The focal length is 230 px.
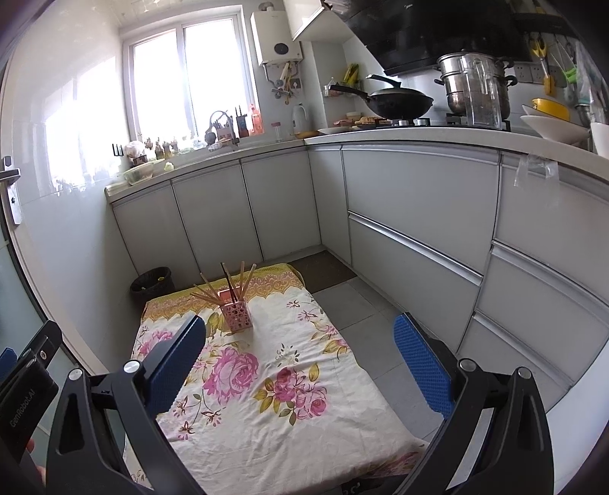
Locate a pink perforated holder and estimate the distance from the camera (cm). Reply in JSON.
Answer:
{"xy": [237, 316], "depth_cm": 62.6}

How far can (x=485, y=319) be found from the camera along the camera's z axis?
1.626 ft

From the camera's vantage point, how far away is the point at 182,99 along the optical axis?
56.97 inches

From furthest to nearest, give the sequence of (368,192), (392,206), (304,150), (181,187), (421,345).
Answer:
(304,150), (181,187), (368,192), (392,206), (421,345)

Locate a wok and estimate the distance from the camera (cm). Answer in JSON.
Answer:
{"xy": [400, 103], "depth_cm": 78.3}

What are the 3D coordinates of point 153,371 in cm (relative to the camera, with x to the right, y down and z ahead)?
(-5.6, 4.5, 6.8)

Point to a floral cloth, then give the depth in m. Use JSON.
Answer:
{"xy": [274, 415], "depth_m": 0.391}

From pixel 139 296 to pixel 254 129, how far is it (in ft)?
4.795

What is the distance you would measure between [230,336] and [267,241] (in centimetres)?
88.6

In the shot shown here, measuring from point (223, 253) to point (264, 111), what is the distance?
1166 millimetres

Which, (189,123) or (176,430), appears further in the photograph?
(189,123)

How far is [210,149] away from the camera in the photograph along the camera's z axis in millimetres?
1488

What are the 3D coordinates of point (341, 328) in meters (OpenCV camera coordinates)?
(0.182, 0.344, 1.001)

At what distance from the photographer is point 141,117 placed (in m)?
1.372

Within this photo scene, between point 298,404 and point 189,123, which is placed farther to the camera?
point 189,123

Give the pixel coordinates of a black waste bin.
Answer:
(152, 282)

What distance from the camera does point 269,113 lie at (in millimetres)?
1631

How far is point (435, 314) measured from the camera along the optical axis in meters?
0.719

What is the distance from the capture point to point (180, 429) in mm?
350

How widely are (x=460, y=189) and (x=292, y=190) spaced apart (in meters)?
1.030

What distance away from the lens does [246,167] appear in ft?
4.059
